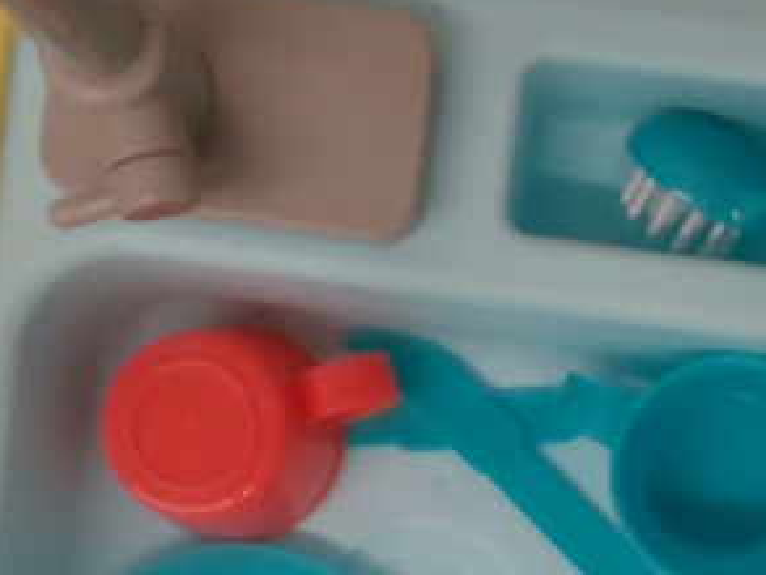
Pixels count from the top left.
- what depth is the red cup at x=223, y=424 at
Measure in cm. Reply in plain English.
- Relative to the camera, the red cup at x=223, y=424 sits at a depth of 38.4cm.
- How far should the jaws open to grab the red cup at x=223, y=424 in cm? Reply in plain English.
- From the image, the width of the red cup at x=223, y=424 is estimated at 6.2cm.
